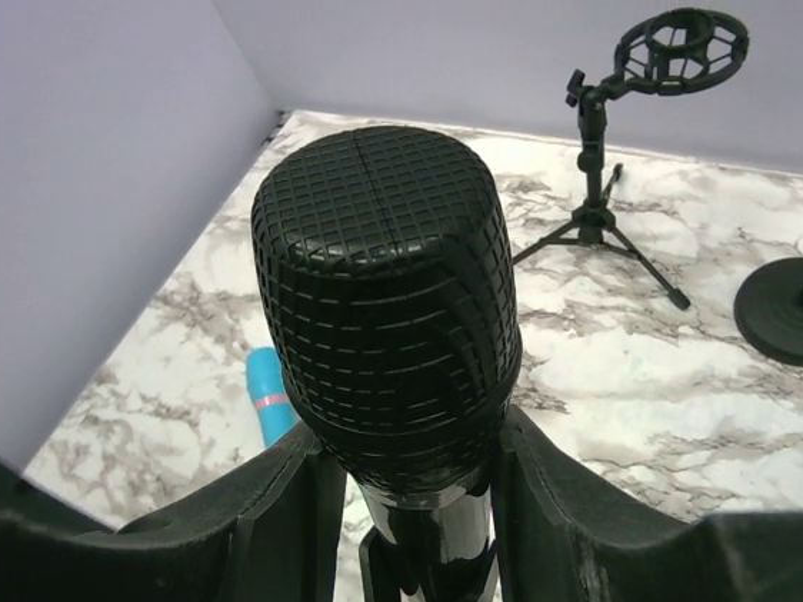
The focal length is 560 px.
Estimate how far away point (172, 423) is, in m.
0.620
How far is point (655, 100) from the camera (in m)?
0.595
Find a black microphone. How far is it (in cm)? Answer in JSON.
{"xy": [386, 278], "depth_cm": 7.8}
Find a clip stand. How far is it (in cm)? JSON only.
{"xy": [802, 309], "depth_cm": 48.8}
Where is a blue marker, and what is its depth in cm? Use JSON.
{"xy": [277, 416], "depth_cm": 54.9}
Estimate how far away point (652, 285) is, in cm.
55.7
